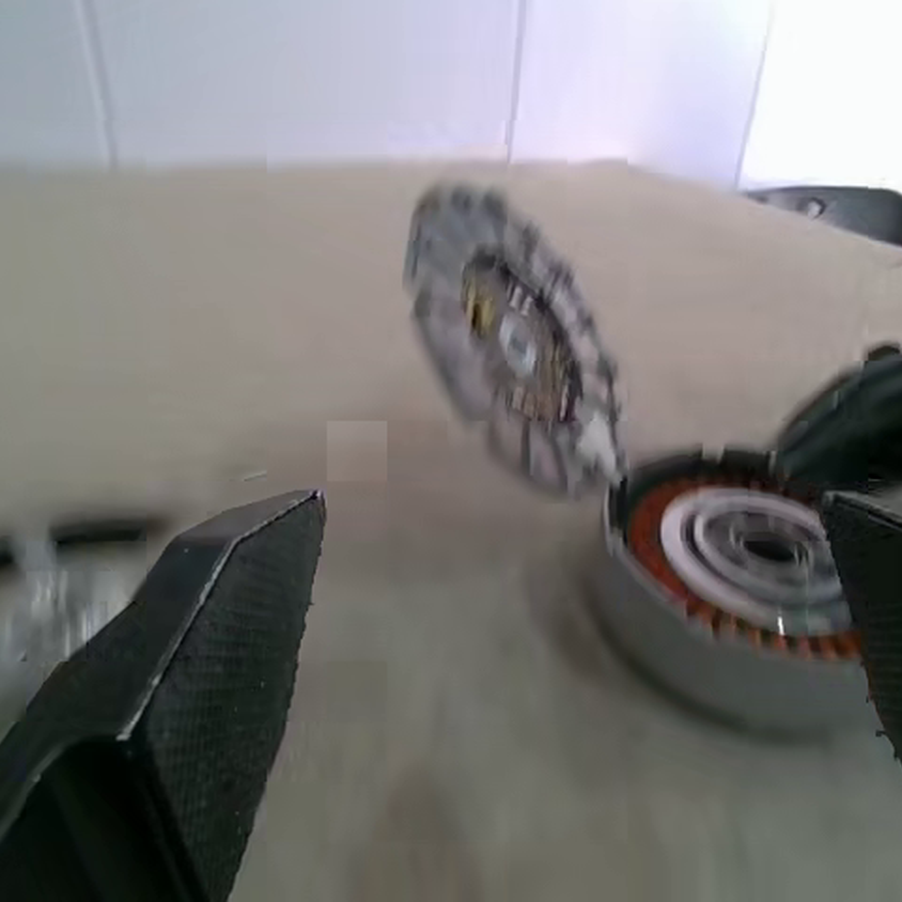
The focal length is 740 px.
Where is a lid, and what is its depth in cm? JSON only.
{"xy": [510, 337], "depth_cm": 17.8}
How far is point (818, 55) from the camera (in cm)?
91.6
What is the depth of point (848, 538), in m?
0.099
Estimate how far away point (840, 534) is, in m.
0.101
